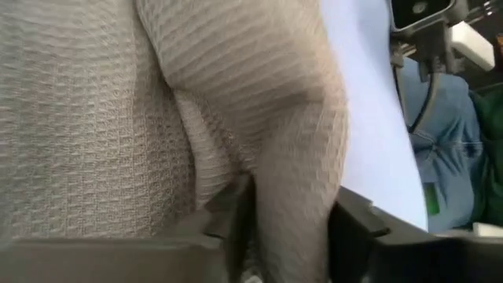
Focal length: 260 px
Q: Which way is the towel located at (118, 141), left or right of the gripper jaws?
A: left
